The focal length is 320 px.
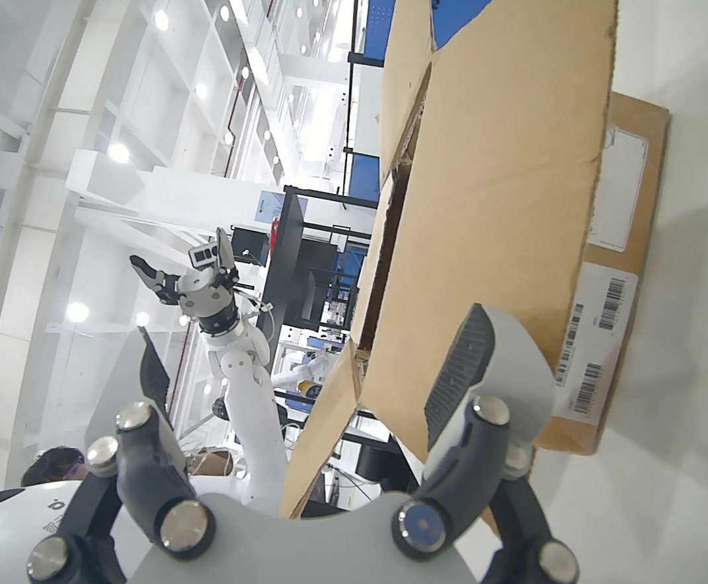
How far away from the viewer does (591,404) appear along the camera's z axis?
0.22m

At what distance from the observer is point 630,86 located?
0.791 ft

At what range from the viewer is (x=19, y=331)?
3111 millimetres

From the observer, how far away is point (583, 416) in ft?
0.73

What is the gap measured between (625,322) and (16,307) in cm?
498.3

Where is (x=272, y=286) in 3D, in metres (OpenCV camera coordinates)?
(-0.278, 0.002, 1.051)

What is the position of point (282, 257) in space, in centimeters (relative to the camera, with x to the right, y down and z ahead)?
(-25.6, -10.1, 110.1)

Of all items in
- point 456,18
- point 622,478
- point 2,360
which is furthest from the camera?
point 2,360

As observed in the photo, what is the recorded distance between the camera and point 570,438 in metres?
0.22

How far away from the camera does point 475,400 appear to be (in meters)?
0.08

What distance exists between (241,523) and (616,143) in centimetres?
29.3

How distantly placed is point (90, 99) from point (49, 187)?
1.15m

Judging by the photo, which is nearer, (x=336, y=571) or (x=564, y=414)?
(x=336, y=571)

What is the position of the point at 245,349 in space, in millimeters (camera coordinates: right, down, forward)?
(-181, 103, 507)

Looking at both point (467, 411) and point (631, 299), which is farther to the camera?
point (631, 299)

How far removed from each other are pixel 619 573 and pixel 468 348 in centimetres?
20.1

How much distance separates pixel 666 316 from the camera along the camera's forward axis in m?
0.19

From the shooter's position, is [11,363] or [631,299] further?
[11,363]

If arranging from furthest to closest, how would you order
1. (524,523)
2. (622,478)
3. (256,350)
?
(256,350), (622,478), (524,523)

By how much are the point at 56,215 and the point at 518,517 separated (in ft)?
15.94

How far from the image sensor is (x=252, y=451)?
0.53 m

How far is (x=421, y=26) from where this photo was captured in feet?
0.72

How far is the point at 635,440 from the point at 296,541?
0.741ft
